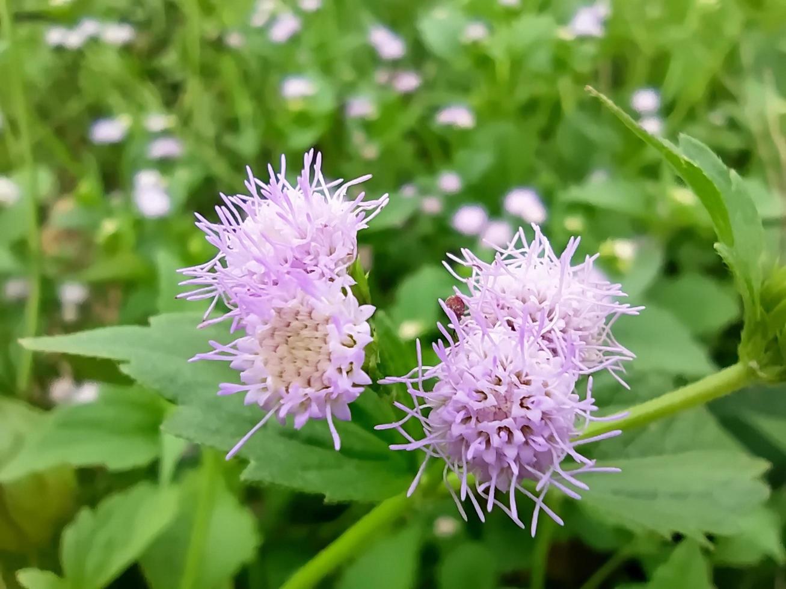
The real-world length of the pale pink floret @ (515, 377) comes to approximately 0.02 m.
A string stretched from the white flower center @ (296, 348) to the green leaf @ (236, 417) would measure 0.01 m.
